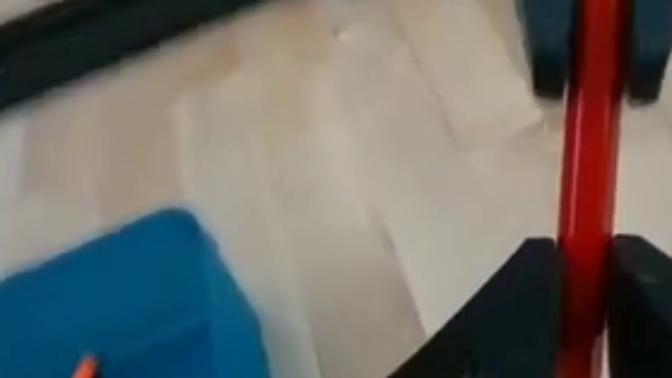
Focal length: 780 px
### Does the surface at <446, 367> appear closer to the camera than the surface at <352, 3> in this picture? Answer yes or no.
Yes

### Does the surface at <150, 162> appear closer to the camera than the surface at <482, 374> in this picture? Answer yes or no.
No

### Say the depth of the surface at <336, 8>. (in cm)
49

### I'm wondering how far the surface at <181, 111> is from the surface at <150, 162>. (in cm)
4

